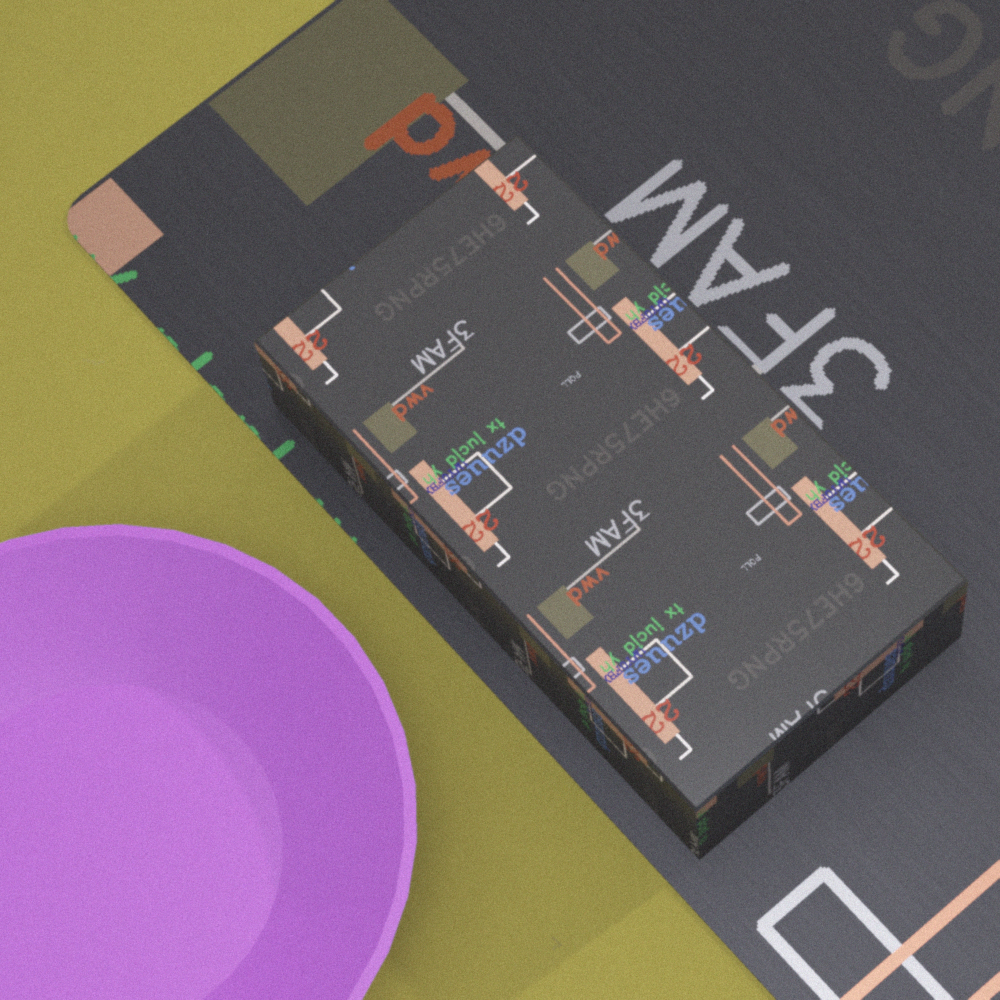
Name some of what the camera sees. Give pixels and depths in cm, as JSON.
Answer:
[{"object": "box", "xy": [613, 493], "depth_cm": 82.8}]

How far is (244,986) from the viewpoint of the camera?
0.819 metres

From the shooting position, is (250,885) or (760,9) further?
(760,9)

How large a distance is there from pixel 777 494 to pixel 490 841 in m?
0.111

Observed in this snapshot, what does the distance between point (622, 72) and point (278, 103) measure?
94mm

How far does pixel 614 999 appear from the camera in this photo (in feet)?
2.683

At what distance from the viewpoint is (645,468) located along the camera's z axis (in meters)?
0.830

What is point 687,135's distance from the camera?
0.910 metres

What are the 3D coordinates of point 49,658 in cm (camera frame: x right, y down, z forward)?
(-11.4, 4.0, 85.6)

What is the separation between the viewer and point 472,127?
91.6 centimetres

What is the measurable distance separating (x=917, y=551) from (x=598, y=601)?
7.8cm

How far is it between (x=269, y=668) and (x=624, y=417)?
0.355 feet

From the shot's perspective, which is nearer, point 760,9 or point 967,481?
point 967,481

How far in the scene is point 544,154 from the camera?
91.1 cm

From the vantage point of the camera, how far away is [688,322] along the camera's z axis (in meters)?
0.845

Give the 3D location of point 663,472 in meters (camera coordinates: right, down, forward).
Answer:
(0.040, -0.007, 0.829)

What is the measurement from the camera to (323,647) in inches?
32.94
